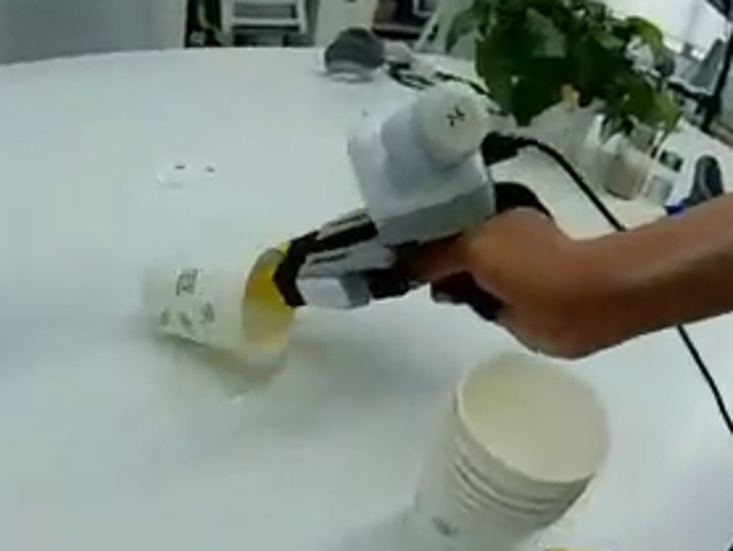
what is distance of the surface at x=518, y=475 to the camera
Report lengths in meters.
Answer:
It's roughly 0.198 meters from the lens.
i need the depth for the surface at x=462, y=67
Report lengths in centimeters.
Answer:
Roughly 136.8 centimeters.
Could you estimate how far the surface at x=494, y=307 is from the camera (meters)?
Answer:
Looks like 0.318 meters.
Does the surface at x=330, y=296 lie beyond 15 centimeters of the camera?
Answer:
Yes
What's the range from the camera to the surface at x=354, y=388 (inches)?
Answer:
Its depth is about 14.7 inches.
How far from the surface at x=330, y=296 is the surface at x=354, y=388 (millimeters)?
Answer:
82 millimeters or so.
